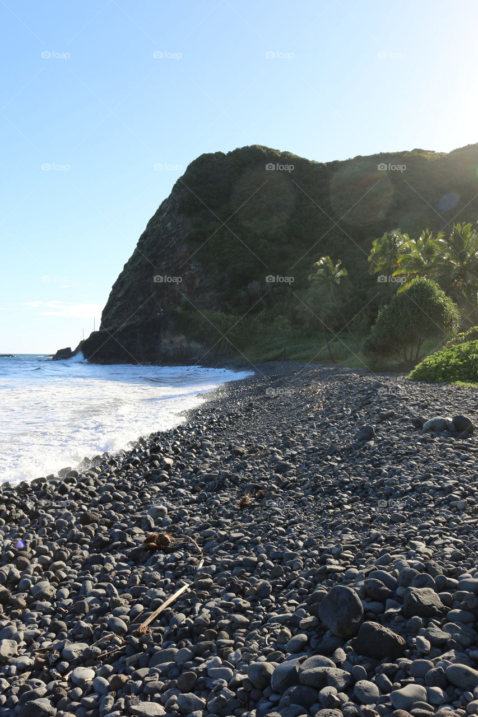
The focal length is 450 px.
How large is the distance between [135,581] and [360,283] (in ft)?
245

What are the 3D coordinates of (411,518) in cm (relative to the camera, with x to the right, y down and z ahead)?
(190, 177, 496)

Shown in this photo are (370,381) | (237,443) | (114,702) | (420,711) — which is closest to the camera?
(420,711)

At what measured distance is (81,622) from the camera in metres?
4.03

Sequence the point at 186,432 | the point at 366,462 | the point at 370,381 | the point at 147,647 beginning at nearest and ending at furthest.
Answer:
the point at 147,647
the point at 366,462
the point at 186,432
the point at 370,381

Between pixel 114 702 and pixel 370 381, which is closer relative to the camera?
pixel 114 702

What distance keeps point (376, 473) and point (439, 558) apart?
9.57 feet

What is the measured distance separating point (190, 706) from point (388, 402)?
9.59 metres

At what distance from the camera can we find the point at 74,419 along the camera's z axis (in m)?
15.1

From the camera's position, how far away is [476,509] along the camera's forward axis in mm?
4762

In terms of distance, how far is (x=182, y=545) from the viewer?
5430 mm

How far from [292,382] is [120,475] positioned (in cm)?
1978

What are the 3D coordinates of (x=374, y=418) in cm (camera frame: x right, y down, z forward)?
(304, 135, 1010)

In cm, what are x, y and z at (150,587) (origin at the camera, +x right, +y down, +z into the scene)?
(-91, 236, 461)

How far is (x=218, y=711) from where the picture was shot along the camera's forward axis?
2.80 meters

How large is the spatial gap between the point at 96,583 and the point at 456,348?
19790 mm

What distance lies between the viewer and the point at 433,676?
2492mm

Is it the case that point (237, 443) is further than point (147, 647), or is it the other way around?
point (237, 443)

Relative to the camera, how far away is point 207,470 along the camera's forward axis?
852cm

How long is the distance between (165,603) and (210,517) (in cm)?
217

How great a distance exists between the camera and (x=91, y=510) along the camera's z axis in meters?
6.75

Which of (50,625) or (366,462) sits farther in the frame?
(366,462)

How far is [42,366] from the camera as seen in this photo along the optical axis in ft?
217
